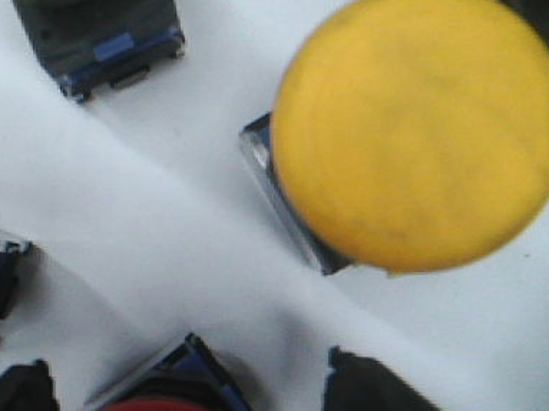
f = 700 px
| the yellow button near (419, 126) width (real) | 0.038 meters |
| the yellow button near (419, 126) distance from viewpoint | 0.091 meters |
